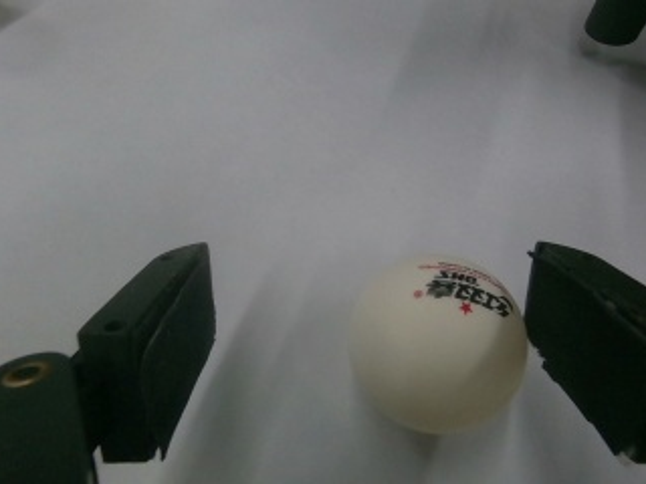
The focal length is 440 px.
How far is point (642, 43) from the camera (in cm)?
23.8
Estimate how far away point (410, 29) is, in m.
0.223
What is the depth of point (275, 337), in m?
0.123
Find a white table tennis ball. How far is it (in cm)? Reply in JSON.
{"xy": [439, 335], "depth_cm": 8.6}
